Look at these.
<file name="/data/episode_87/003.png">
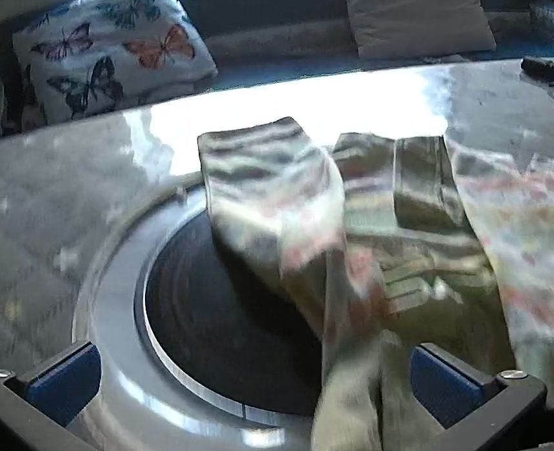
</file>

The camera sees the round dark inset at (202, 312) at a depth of 11.7 inches.
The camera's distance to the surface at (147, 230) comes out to 14.6 inches.
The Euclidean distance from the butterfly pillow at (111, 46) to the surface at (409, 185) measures 56.1 inches.
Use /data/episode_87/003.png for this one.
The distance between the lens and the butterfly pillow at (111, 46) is 58.9 inches.
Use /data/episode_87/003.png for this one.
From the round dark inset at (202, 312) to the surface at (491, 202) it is 8.5 inches.
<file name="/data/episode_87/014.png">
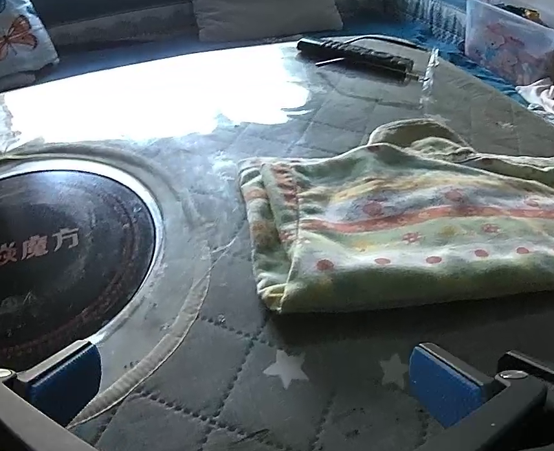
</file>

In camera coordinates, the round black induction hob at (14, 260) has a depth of 12.8 inches.
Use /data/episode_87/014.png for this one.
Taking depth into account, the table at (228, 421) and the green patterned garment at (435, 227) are 7.5 inches apart.
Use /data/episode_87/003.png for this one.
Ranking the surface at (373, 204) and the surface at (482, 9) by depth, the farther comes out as the surface at (482, 9).
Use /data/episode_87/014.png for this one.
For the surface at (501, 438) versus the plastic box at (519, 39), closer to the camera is the surface at (501, 438).
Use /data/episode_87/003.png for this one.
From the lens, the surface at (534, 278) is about 10.0 inches away.
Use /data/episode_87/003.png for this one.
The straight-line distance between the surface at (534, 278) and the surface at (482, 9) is 80.8 inches.
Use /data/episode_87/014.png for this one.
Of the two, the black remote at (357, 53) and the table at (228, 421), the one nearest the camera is the table.
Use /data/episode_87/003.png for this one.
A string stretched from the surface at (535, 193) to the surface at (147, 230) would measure 11.9 inches.
